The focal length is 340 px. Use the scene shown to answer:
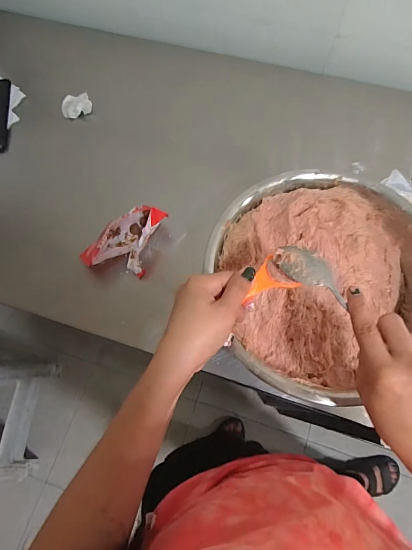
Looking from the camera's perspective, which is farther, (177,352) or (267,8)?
(267,8)

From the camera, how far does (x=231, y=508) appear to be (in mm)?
293

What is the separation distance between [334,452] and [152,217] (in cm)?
106.1

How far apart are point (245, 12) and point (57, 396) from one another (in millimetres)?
1260

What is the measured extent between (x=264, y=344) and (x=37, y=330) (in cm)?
114.1

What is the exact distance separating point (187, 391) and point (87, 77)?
3.189 feet

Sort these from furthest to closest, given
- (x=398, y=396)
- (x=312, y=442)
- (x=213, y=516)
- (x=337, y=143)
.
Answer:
(x=312, y=442) > (x=337, y=143) > (x=213, y=516) > (x=398, y=396)

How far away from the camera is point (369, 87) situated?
0.67 metres

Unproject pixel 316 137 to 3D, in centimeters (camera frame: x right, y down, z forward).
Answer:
(21.1, -26.1, 65.2)

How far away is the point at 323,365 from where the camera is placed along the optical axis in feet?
1.33

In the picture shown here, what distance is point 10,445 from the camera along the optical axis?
1033mm

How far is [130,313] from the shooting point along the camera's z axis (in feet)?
1.73

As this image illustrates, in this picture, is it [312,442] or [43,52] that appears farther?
[312,442]

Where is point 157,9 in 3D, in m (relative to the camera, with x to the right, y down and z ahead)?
(-0.107, -0.584, 0.749)

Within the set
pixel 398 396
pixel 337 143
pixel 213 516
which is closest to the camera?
pixel 398 396

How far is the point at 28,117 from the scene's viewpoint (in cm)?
65.7

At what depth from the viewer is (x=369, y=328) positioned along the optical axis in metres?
0.29

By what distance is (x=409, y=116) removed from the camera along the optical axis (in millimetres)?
635

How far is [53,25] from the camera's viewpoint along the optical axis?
738mm

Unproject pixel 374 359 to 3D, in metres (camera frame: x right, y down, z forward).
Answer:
(0.132, 0.066, 0.271)

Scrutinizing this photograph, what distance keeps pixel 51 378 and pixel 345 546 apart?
117.7 centimetres

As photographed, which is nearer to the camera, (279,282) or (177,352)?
(177,352)

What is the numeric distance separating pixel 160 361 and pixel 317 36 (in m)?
0.69
